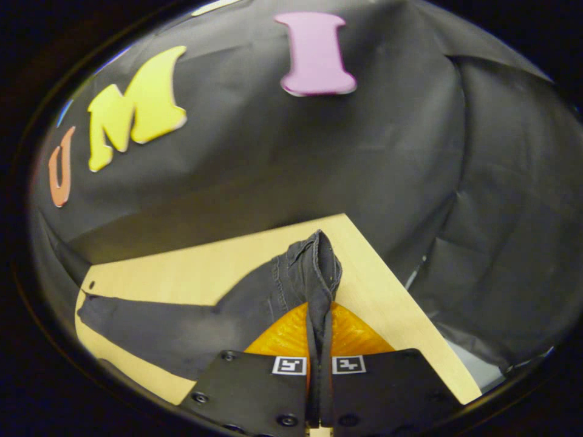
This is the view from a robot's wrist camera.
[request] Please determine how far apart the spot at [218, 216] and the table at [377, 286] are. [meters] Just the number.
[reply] 0.419
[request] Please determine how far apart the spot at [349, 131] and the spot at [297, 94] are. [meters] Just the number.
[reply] 0.165
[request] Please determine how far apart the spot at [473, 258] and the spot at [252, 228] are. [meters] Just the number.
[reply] 0.789
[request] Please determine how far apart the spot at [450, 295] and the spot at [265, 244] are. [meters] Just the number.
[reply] 0.815
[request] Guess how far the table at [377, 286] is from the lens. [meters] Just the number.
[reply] 0.311
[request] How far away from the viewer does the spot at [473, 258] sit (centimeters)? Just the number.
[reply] 47.2
